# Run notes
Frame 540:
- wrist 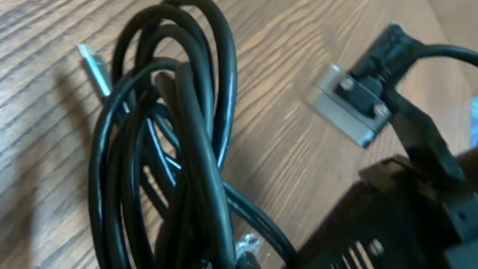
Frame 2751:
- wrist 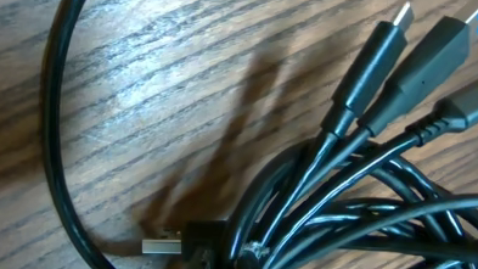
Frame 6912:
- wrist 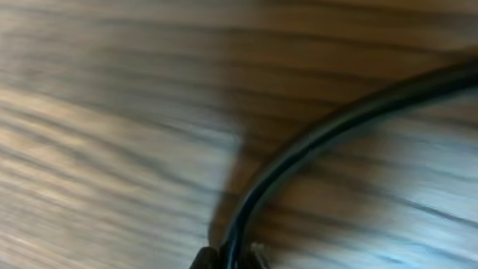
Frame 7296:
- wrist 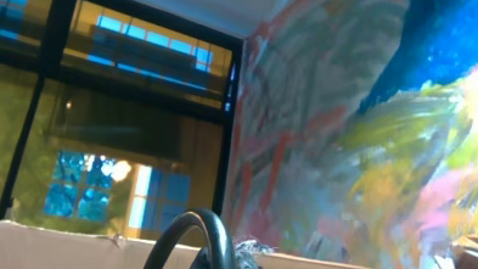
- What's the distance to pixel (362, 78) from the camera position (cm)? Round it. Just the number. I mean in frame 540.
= 18
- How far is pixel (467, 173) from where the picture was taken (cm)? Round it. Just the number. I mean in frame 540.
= 18
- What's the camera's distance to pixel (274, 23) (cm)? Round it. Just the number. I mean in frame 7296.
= 234
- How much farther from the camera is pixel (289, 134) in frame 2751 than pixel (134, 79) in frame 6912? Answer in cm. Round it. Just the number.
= 7
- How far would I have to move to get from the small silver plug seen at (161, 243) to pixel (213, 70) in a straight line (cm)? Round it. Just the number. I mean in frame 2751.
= 6
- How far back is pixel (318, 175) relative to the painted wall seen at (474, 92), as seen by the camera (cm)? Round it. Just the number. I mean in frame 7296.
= 54
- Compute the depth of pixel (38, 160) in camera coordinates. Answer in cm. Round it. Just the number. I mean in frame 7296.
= 209
